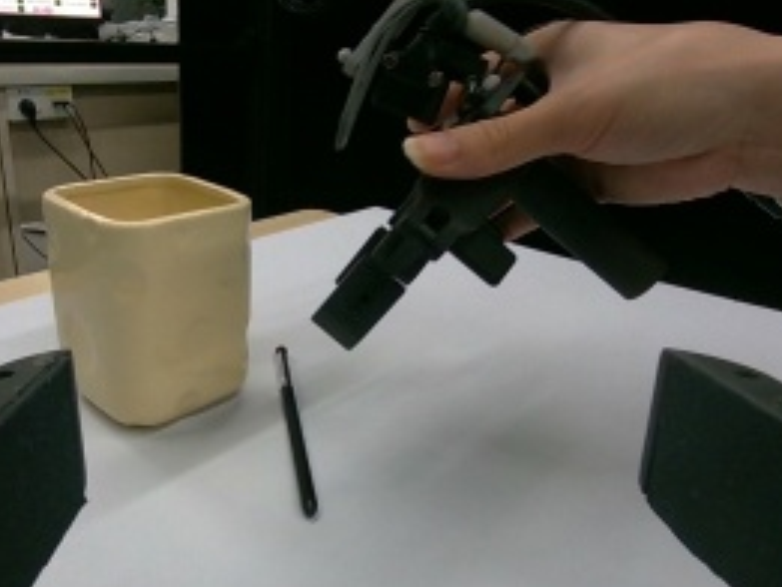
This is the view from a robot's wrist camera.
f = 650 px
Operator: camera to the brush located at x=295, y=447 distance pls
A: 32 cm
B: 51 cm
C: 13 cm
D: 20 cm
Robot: A
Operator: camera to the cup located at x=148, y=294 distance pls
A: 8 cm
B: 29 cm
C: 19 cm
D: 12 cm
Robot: B
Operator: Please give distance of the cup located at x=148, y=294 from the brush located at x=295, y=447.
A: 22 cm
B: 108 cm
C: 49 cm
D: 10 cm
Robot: D
